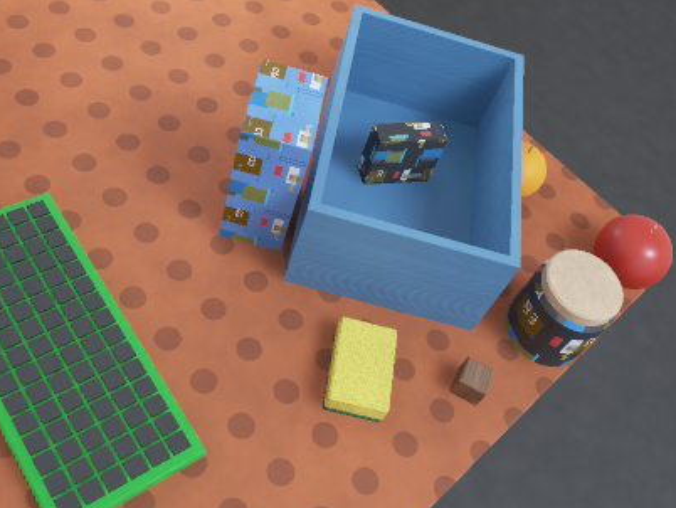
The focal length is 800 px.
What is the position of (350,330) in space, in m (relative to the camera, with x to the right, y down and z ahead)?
(0.012, 0.072, 0.756)

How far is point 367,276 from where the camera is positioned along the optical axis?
30.47 inches

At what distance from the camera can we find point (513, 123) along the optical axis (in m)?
0.834

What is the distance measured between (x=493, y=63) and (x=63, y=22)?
500 millimetres

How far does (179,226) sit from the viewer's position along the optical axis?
0.808m

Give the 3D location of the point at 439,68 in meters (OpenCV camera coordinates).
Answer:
(0.118, -0.216, 0.923)

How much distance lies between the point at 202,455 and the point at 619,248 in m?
0.482

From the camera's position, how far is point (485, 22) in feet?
8.495

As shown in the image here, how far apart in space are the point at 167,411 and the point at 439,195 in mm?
398

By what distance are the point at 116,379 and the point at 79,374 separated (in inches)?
1.20

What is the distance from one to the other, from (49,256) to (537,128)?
73.66 inches

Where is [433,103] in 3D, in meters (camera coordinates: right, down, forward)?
(0.116, -0.183, 0.968)

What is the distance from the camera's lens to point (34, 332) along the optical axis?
693 mm

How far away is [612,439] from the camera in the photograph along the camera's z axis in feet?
5.986

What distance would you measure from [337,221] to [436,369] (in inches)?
7.36

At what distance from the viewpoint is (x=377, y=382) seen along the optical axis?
732 millimetres

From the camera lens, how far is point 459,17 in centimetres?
257.2

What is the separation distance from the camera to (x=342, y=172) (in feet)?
2.940
